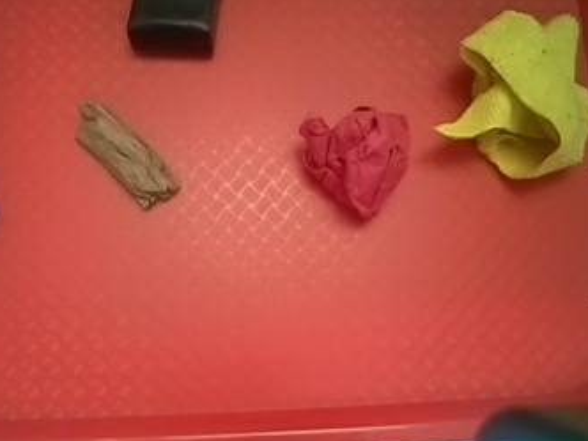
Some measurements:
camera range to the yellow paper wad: 0.28 meters
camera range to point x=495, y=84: 0.29 meters
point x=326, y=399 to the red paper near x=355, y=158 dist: 0.12 meters
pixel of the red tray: x=250, y=404
